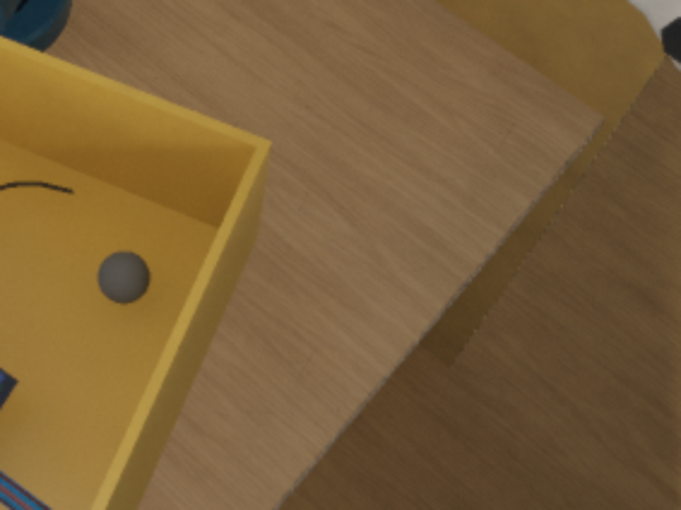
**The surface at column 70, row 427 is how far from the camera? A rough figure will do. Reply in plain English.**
Around 91 cm.

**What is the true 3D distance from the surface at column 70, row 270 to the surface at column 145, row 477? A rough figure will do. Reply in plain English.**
Just about 18 cm.

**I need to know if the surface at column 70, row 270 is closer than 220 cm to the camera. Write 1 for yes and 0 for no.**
1

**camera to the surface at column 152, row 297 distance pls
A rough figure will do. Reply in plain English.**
I'd estimate 95 cm.

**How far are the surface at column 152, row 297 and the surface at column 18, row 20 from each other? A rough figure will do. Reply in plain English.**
Somewhere around 26 cm.

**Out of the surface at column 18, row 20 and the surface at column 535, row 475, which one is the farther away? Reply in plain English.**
The surface at column 535, row 475 is farther.

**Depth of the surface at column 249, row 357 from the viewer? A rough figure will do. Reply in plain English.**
Approximately 95 cm.

